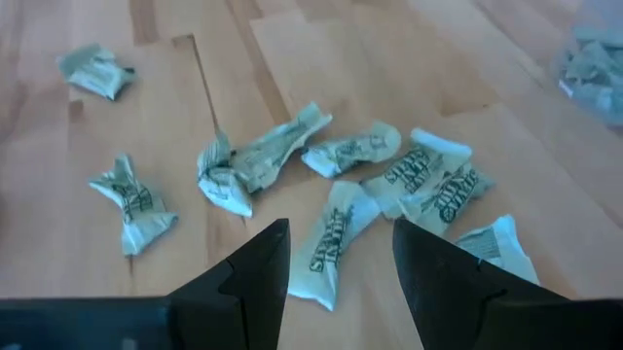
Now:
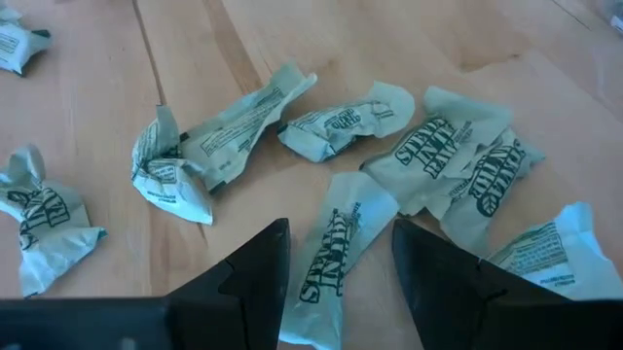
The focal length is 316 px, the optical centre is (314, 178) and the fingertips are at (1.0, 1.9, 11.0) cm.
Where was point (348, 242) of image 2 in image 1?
[344, 232]
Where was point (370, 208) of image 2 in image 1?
[360, 210]
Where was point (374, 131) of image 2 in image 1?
[371, 158]
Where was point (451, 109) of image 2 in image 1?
[428, 145]
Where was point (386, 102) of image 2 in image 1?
[381, 137]
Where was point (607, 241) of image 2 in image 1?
[532, 245]
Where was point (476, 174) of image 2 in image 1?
[440, 192]
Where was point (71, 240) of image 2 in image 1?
[156, 220]
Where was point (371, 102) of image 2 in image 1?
[370, 136]
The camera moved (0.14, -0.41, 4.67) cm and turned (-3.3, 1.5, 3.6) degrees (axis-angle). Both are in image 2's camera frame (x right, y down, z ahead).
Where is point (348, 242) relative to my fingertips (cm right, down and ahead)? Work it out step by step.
In image 1: (344, 232)
Lens distortion: small
With the camera's turn undone = (344, 232) rotated by (3.3, -1.5, -3.6) degrees = (338, 212)
Parallax in y = 212 - 242 = -30 px
Pixels from centre = 212 - 178 = 34 px
Depth = (focal length · move down - pixels from centre · move ahead) / parallax = (316 · (-0.41) - 34 · 4.67) / (-30) = (-129.56 - 158.78) / (-30) = -288.34 / (-30) = 9.6 cm
Right of the camera = (x - centre x) · depth / focal length = (348 - 314) · 9.6 / 316 = 1.0 cm
Down from the camera = (y - centre y) · depth / focal length = (242 - 178) · 9.6 / 316 = 1.9 cm
Offset = (right, down, depth) - fingertips = (1.0, 1.9, 9.6) - (1.0, 1.9, 11.0) = (0.0, 0.0, -1.4) cm
Between the fingers? yes
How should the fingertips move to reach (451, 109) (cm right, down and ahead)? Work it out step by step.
In image 1: (428, 145)
Lens distortion: small
With the camera's turn undone = (428, 145) rotated by (3.3, -1.5, -3.6) degrees = (417, 120)
Parallax in x = 417 - 451 = -34 px
Pixels from centre = 417 - 314 = 103 px
Depth = (focal length · move right - pixels from centre · move ahead) / parallax = (316 · 0.14 - 103 · 4.67) / (-34) = (44.24 - 481.01) / (-34) = -436.77 / (-34) = 12.8 cm
Right of the camera = (x - centre x) · depth / focal length = (451 - 314) · 12.8 / 316 = 5.5 cm
Down from the camera = (y - centre y) · depth / focal length = (109 - 178) · 12.8 / 316 = -2.8 cm
Offset = (right, down, depth) - fingertips = (5.5, -2.8, 12.8) - (1.0, 1.9, 11.0) = (4.5, -4.7, 1.8) cm
Between the fingers? no
